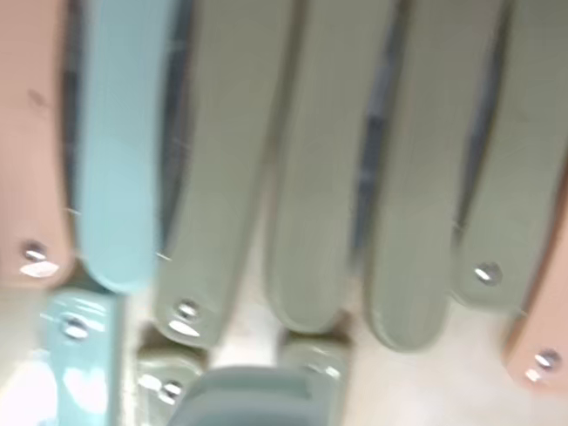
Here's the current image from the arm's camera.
(1) Tell me the distance from the viewpoint to point [25, 37]. Reply in plain English.
Solution: Point [25, 37] is at a depth of 14.5 cm.
(2) I need the actual distance from point [151, 199] to point [273, 253], not the on-screen one. Reply in plain English.
Solution: A string stretched from point [151, 199] to point [273, 253] would measure 3.5 cm.
(3) How far off is point [64, 264] from whoever took this picture? Reply in plain English.
Solution: Seen from the camera, point [64, 264] lies at a depth of 15.5 cm.
